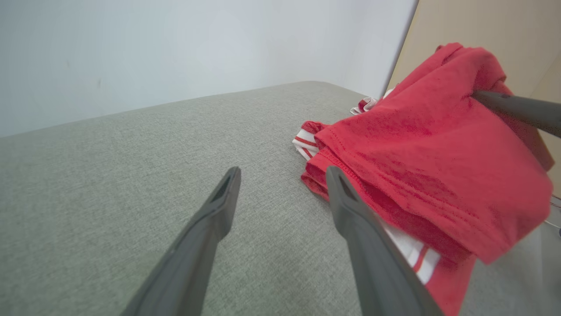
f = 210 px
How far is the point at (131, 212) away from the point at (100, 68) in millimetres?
397

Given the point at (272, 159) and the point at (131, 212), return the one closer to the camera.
point at (131, 212)

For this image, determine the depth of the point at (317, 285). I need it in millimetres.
128

